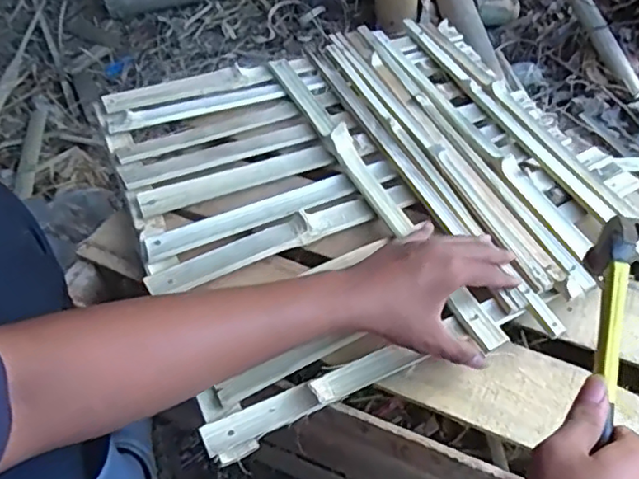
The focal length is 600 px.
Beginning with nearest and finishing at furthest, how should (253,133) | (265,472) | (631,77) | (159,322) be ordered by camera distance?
(159,322), (253,133), (265,472), (631,77)

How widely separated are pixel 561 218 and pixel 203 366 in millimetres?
393

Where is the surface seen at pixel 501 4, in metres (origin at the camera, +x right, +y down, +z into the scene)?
(0.393, -0.503, 1.258)

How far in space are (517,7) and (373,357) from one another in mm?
1026

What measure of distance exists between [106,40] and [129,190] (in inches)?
32.40

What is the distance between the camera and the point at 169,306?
1.465 feet

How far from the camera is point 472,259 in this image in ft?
1.66

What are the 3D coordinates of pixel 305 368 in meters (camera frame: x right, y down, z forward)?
(-0.011, 0.116, 0.538)

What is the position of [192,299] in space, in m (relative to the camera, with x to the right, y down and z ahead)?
(-0.092, 0.045, 0.458)

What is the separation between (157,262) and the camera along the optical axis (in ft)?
2.02

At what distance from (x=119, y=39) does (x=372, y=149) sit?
873 millimetres

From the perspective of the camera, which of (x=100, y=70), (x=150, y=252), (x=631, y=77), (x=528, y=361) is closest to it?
(x=528, y=361)

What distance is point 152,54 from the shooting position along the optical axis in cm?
132.3

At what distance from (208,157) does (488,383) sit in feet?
1.31

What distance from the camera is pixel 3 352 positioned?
0.38 m

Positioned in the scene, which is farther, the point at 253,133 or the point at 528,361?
the point at 253,133

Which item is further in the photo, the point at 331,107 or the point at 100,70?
the point at 100,70

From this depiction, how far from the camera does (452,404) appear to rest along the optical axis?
0.52m

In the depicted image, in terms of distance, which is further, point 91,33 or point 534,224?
point 91,33

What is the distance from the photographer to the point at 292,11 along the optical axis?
1.35 m

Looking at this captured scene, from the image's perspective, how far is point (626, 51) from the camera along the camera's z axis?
121.9cm

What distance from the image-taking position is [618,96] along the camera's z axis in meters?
1.14

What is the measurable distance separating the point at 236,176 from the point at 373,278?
27.1cm
